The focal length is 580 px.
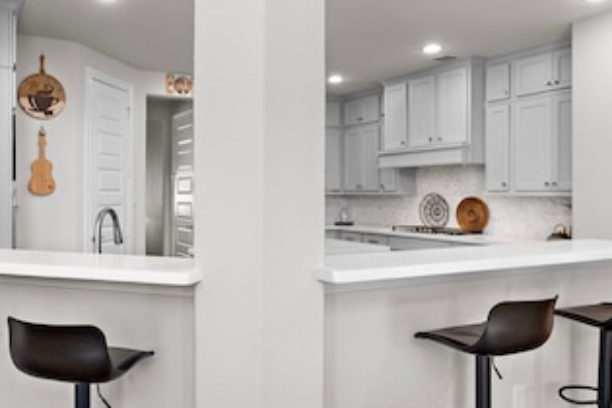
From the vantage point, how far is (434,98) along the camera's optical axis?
5.73m

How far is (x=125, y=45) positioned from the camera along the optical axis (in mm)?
4677

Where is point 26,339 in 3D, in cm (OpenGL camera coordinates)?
(-84, -41, -164)

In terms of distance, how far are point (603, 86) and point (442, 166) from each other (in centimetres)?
202

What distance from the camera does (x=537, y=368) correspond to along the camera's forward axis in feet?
9.05

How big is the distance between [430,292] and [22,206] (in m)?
3.27

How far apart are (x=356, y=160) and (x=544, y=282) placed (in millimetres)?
4252

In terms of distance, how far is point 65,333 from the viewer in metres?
1.60

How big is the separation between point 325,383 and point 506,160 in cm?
370

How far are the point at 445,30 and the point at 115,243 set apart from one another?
3.25m

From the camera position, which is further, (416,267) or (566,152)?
(566,152)

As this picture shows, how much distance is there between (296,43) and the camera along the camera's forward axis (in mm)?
1816

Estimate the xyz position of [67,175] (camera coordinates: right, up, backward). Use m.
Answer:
(-1.99, 0.23, -4.54)

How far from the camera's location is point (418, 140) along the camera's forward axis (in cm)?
590

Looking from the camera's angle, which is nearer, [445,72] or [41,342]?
[41,342]

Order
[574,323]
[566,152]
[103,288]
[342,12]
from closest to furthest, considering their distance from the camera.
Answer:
[103,288] < [574,323] < [342,12] < [566,152]

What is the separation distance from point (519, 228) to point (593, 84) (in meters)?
1.57

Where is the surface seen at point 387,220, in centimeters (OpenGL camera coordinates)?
(90, -19, -691)

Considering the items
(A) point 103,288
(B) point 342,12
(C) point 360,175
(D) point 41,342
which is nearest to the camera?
(D) point 41,342

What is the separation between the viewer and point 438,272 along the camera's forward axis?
6.88 ft

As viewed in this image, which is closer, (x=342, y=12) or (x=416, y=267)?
(x=416, y=267)

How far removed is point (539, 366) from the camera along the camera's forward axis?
2.77 m

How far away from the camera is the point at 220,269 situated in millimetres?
1798
